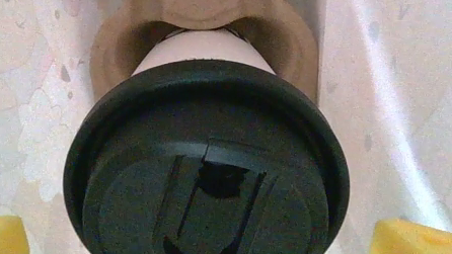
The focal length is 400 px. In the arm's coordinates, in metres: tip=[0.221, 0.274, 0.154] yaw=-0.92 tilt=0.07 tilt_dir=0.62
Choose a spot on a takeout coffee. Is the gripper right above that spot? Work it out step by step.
Takeout coffee: pixel (207, 187)
Going straight down, the gripper lands at: (199, 200)
Offset right in the picture ≈ 0.002 m
Offset up in the picture ≈ 0.005 m
Picture right, in the arm's axes = (cos(yaw), sin(yaw)) = (cos(-0.92), sin(-0.92)) = (0.606, -0.796)
Picture up, in the arm's axes = (-sin(yaw), cos(yaw)) = (0.796, 0.606)
Move = offset right × picture right + offset up × picture up = 0.002 × (0.606, -0.796) + 0.005 × (0.796, 0.606) = (0.005, 0.001) m
Goal = tip + move = (0.221, 0.274) + (0.005, 0.001) = (0.226, 0.275) m
Distance to move = √(0.005² + 0.001²) = 0.005 m
Lined up (within 0.02 m)? 0.005 < 0.02, so yes
